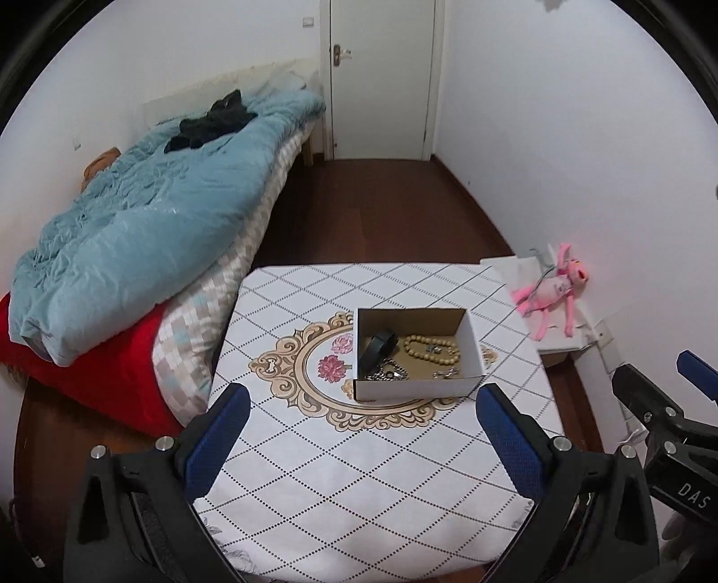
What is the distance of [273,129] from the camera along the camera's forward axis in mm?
1004

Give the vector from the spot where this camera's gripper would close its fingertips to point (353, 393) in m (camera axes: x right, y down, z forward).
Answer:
(-0.010, 0.090, 0.240)

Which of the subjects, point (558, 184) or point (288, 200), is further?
point (288, 200)

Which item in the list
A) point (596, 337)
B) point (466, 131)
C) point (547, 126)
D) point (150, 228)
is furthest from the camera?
point (466, 131)

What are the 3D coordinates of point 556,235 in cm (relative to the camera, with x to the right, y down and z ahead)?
(77.5, -27.4, 86.5)

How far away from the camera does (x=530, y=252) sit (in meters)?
1.042

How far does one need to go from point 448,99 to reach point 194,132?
5.781 ft

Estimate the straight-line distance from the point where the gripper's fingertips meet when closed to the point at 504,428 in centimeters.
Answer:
7.1

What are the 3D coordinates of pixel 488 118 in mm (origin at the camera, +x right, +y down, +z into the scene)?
(721, -1055, 1170)

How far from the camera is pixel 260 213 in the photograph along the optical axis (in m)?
0.756

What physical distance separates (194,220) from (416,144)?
7.077ft

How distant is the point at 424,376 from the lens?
41.4 cm

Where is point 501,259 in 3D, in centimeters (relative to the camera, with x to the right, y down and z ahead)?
(54.3, -17.6, 96.0)

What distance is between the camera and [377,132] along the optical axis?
196.5cm

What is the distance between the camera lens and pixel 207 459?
2.72 inches

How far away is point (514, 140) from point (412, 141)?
1.233 m

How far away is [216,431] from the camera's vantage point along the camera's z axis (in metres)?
0.077

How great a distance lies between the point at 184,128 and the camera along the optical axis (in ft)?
3.493

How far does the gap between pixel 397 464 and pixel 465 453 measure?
0.100 metres

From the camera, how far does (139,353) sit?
0.361 m

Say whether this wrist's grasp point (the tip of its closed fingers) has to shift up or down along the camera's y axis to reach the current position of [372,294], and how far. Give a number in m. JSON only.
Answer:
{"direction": "up", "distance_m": 0.054}

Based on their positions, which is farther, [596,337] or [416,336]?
[596,337]

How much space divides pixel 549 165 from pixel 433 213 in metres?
0.825

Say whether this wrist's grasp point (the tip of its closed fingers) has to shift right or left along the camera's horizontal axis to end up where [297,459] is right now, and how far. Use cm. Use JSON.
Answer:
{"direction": "left", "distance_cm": 8.6}

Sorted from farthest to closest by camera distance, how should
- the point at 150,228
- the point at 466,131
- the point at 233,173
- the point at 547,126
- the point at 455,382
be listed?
the point at 466,131, the point at 547,126, the point at 233,173, the point at 150,228, the point at 455,382

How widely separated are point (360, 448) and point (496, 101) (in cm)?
162.9
